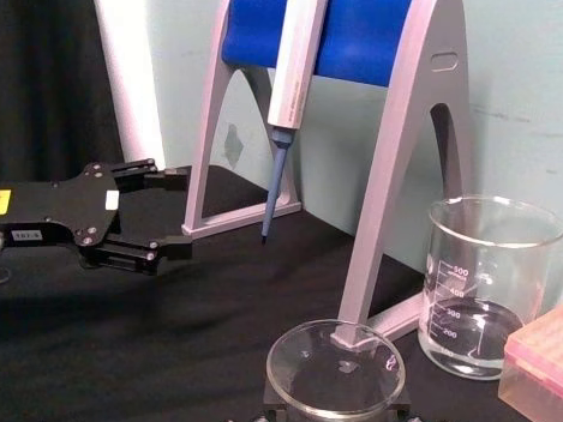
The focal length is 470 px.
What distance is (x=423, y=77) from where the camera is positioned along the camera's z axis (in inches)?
12.33

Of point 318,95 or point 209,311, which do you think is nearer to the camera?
point 209,311

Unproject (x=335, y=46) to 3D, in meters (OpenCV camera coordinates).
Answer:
(0.044, -0.131, 0.380)

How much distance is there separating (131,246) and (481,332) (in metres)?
0.255

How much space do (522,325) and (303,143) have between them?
384 millimetres

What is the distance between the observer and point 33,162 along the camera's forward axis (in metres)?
0.965

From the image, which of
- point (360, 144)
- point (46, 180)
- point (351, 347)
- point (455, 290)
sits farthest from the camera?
point (46, 180)

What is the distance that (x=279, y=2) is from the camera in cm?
44.5

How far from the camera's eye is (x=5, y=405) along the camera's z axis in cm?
33.7

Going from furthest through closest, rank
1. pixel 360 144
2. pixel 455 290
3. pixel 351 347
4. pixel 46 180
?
pixel 46 180 → pixel 360 144 → pixel 455 290 → pixel 351 347

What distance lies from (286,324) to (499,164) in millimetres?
230

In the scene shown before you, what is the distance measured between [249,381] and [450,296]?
0.532 feet

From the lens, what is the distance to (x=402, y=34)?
1.040 ft

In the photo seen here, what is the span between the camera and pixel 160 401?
335mm

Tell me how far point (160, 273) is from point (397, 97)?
310 mm

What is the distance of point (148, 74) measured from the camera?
1053 millimetres

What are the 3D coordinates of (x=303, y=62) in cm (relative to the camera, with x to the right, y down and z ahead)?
(1.8, -11.9, 38.6)

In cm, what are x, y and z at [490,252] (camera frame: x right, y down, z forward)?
(13.8, 2.7, 30.3)

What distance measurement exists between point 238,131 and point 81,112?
1.341 feet

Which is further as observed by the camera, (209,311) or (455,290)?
(209,311)

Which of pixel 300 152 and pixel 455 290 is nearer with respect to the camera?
pixel 455 290

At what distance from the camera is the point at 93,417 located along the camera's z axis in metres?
0.324

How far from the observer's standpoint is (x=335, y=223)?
0.612 m
